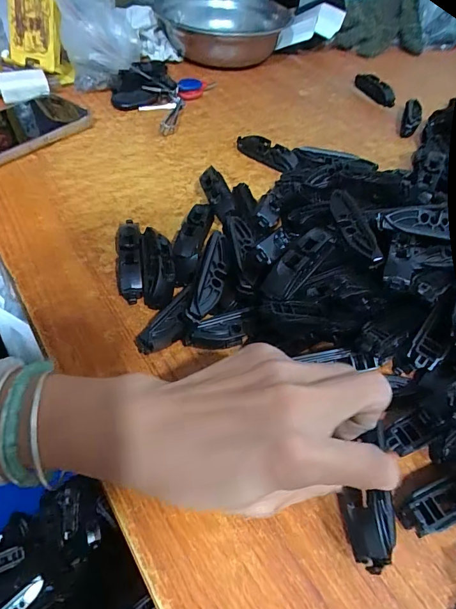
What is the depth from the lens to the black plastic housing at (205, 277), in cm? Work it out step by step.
Edge pixels: (220, 231), (193, 322)
Actual size across the line of sight ≈ 6.5 cm
Size in pixels = √((220 - 193)² + (322 - 231)²) = 95 px
Focal length ≈ 390 px
Distance = focal length × actual size / size in pixels = 390 × 6.5 / 95 = 26.7 cm
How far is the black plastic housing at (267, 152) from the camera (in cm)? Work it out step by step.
Edge pixels: (237, 139), (296, 166)
Actual size across the line of sight ≈ 6.9 cm
Size in pixels = √((296 - 237)² + (166 - 139)²) = 65 px
Distance = focal length × actual size / size in pixels = 390 × 6.9 / 65 = 41.4 cm
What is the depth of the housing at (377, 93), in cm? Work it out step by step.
Edge pixels: (356, 75), (395, 103)
Actual size across the line of sight ≈ 6.5 cm
Size in pixels = √((395 - 356)² + (103 - 75)²) = 48 px
Distance = focal length × actual size / size in pixels = 390 × 6.5 / 48 = 52.8 cm
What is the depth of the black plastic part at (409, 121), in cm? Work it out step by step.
Edge pixels: (415, 99), (407, 138)
Actual size across the line of sight ≈ 4.9 cm
Size in pixels = √((415 - 407)² + (138 - 99)²) = 40 px
Distance = focal length × actual size / size in pixels = 390 × 4.9 / 40 = 47.8 cm
